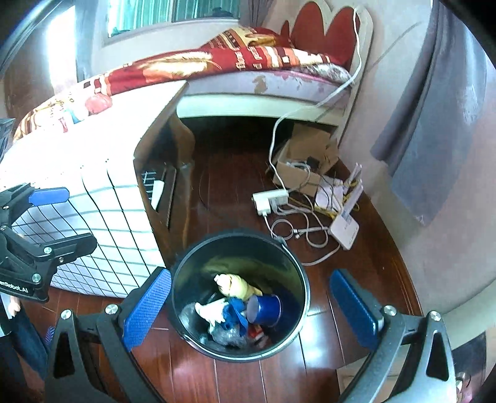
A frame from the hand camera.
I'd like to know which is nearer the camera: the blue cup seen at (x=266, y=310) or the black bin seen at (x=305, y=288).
the black bin
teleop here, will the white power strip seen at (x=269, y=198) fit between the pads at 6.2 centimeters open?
no
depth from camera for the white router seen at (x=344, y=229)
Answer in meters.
0.661 meters
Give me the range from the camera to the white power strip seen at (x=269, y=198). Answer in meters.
0.710 meters
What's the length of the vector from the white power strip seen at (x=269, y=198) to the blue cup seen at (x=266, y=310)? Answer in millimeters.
426 millimeters
